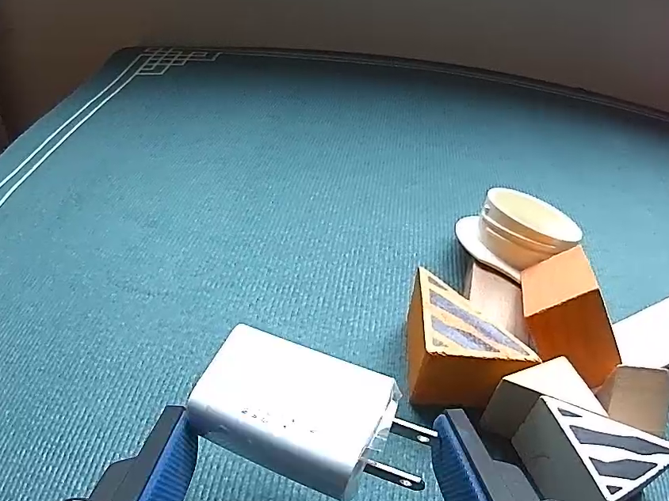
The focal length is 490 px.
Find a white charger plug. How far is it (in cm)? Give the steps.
Location: (300, 411)
Endpoints: (292, 479), (336, 359)
Apparent size = √((336 - 292)² + (479 - 359)²) = 128 px
Actual size ≈ 3.0 cm
Distance from the camera = focal length × actual size / apparent size = 490 × 3.0 / 128 = 11.5 cm
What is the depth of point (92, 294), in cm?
20.4
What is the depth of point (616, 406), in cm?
14.7
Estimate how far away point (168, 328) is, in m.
0.192
